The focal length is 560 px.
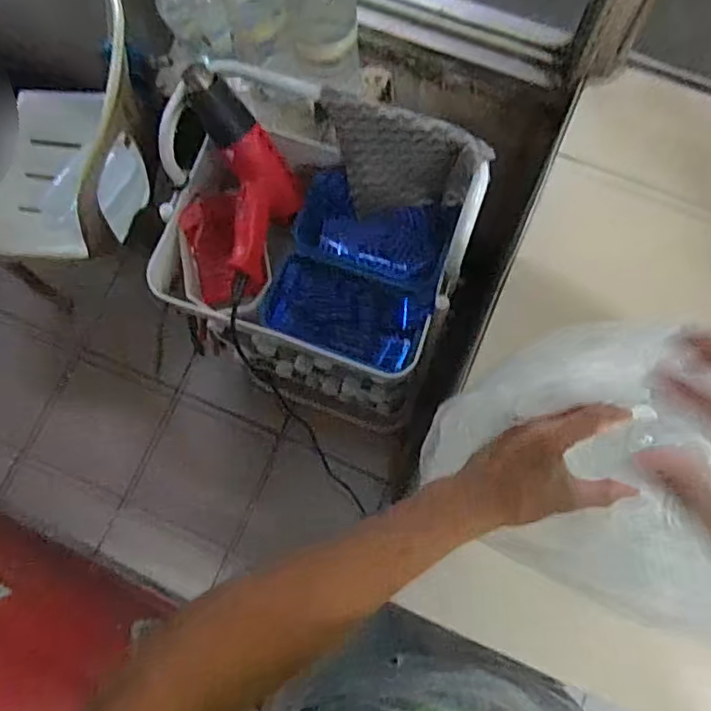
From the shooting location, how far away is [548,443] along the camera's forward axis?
1.358 ft

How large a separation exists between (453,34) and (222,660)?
2.874ft

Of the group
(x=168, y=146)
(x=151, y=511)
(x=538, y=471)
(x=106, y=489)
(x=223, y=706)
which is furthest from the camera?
(x=106, y=489)

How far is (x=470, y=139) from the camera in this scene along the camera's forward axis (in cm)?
69.9

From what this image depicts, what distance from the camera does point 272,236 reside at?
82.1 centimetres

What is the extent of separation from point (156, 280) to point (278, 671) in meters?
0.61

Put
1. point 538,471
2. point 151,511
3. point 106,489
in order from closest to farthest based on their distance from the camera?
point 538,471 → point 151,511 → point 106,489

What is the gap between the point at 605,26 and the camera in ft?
2.23

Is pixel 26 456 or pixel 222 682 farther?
pixel 26 456

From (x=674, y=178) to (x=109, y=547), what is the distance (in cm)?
148.3

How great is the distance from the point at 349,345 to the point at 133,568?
3.296 feet

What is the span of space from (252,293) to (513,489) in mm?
510

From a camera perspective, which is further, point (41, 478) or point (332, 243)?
point (41, 478)

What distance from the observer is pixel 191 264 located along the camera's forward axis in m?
0.85

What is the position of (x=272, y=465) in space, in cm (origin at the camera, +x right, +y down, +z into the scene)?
(-21.3, 28.5, 148.9)

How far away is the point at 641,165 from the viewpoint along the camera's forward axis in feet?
2.54

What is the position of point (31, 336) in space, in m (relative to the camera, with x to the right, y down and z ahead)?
(-0.881, -0.056, 1.576)

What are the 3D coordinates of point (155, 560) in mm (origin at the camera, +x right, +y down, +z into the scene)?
(-505, 517, 1468)

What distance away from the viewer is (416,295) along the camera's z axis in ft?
2.70

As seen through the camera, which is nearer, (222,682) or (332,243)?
(222,682)

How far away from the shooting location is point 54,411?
160.8 cm

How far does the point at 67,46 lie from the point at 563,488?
160.4 cm

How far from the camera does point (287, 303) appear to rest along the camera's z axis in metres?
0.82
